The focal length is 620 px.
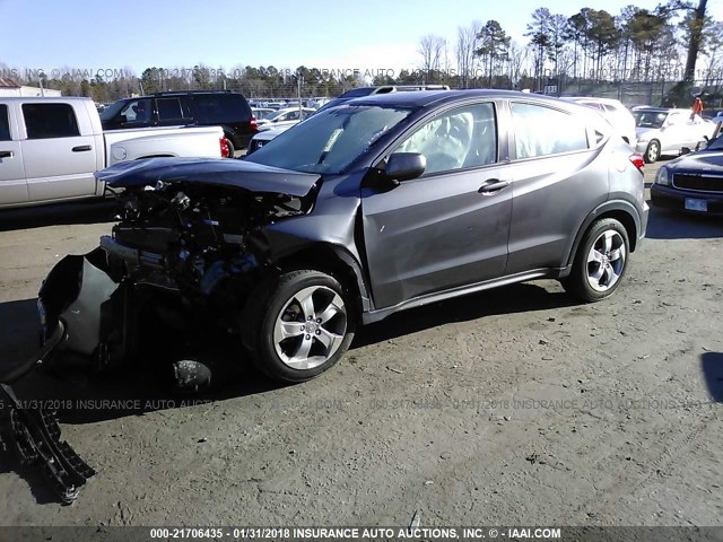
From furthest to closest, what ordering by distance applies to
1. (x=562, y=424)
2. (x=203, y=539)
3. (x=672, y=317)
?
(x=672, y=317), (x=562, y=424), (x=203, y=539)

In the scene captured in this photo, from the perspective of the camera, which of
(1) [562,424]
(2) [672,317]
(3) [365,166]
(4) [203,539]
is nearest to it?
(4) [203,539]

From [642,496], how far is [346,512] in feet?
4.64

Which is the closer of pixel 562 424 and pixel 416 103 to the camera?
pixel 562 424

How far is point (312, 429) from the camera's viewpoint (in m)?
3.57

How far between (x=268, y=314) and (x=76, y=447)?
50.5 inches

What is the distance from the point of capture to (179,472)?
318cm

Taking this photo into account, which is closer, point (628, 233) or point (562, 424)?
point (562, 424)

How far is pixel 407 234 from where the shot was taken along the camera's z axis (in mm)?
4320

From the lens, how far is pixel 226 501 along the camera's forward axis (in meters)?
2.95

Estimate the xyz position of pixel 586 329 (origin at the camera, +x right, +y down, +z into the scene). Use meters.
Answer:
(1.83, 0.47, 5.03)

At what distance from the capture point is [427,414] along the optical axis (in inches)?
146

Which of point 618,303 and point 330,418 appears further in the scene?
point 618,303

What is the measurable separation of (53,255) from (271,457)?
212 inches

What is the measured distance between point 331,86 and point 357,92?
24990 millimetres

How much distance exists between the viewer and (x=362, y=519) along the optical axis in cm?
283

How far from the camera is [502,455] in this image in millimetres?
3305

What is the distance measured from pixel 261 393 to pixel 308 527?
1.34m

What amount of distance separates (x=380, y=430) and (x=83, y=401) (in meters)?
1.88

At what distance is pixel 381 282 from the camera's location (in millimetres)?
4266

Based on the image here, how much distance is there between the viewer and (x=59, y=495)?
117 inches

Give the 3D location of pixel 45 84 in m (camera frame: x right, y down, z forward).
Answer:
(-19.73, -11.68, 38.75)

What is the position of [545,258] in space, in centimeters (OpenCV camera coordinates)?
(152, -11, 512)
